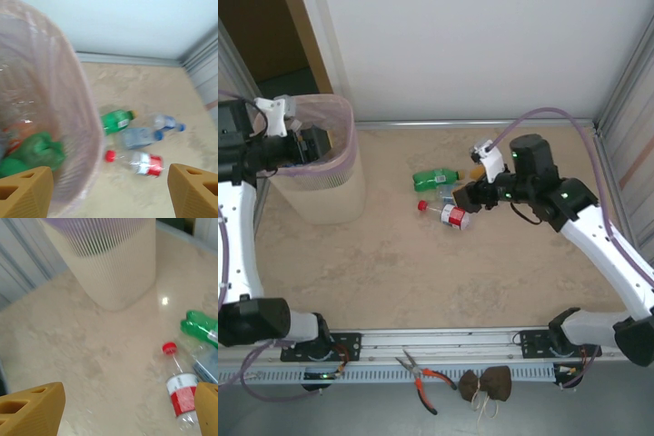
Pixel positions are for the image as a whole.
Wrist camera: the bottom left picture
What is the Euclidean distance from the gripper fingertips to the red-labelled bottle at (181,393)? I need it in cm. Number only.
24.6
